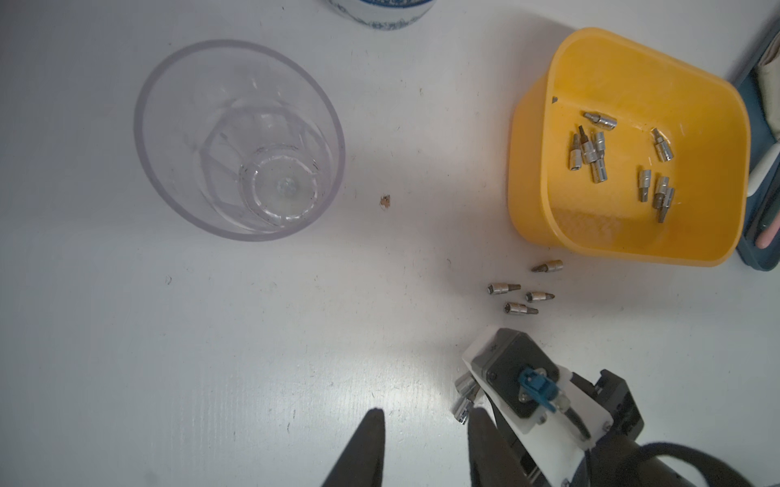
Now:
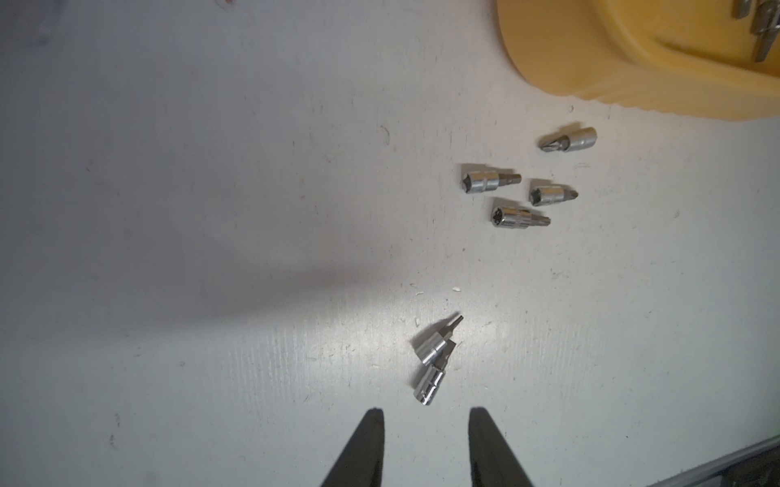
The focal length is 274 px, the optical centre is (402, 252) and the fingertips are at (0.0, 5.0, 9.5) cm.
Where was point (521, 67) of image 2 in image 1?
[520, 231]
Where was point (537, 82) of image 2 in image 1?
[527, 238]
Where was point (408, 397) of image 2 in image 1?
[450, 419]
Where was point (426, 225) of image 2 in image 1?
[466, 311]
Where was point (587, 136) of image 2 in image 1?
[558, 264]
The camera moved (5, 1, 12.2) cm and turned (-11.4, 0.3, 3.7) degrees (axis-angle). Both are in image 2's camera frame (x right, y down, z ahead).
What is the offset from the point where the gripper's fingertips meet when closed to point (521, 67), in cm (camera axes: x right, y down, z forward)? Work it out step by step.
Same point in image 1: (520, 231)
Lens distortion: small, but non-square pixels can throw off triangulation
Estimated depth ≈ 14.3 cm
Right of the camera ≈ 6.2 cm
Down from the camera ≈ -9.1 cm
From the fingertips = (right, down, depth) - fingertips = (6.2, -9.1, 14.3) - (0.0, 5.0, 9.5) = (6.2, -14.1, 4.8) cm
Between the fingers? no
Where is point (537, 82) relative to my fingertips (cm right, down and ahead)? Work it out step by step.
Same point in image 1: (527, 238)
Lens distortion: small, but non-square pixels can throw off triangulation
Estimated depth ≈ 14.6 cm
Right of the camera ≈ 7.2 cm
Down from the camera ≈ -8.6 cm
From the fingertips = (right, down, depth) - fingertips = (7.2, -8.6, 14.6) - (0.0, 5.0, 9.5) = (7.2, -13.6, 5.1) cm
Between the fingers? no
